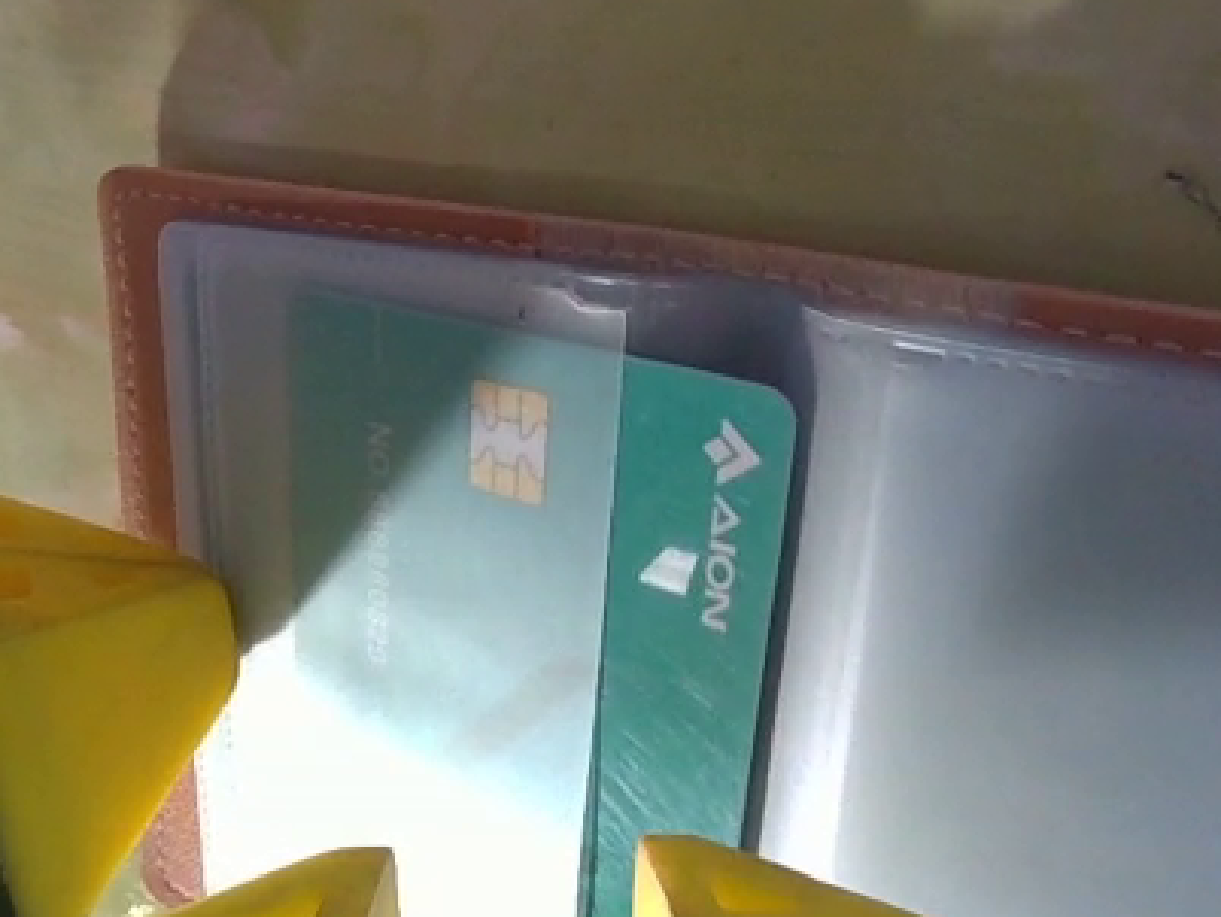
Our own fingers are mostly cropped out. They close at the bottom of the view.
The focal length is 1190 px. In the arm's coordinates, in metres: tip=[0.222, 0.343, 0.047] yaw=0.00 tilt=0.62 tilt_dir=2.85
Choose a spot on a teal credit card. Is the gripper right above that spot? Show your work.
Teal credit card: at (706, 450)
Spot straight below the gripper: (655, 764)
Error right in the image ≈ 0.004 m
Error up in the image ≈ 0.030 m
Image right, in the arm's axes = (cos(yaw), sin(yaw)) = (cos(0.00), sin(0.00)) = (1.000, 0.000)
Image up, in the arm's axes = (-sin(yaw), cos(yaw)) = (0.000, 1.000)
Move = error right * image right + error up * image up = 0.004 * (1.000, 0.000) + 0.030 * (0.000, 1.000) = (0.004, 0.030) m
Target = tip + move = (0.222, 0.343) + (0.004, 0.030) = (0.226, 0.373) m
Distance to move = sqrt(0.004^2 + 0.030^2) = 0.030 m
Lined up (within 0.02 m)? 0.030 >= 0.02, so no
